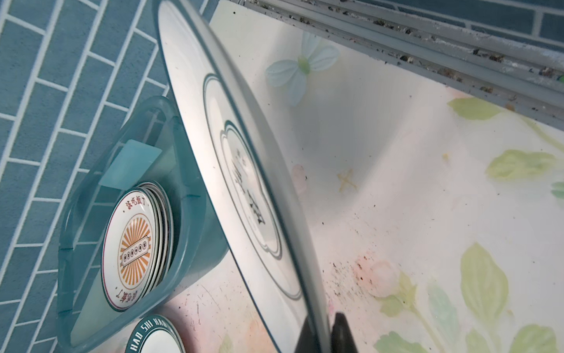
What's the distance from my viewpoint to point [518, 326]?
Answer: about 16.5 cm
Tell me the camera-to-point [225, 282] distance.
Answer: about 36.6 cm
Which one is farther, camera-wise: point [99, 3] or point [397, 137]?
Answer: point [99, 3]
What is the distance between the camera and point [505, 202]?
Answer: about 18.1 cm
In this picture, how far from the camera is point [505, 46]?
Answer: about 22.3 cm
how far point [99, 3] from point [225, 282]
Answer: about 42.7 cm
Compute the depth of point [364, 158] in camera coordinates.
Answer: about 26.3 cm
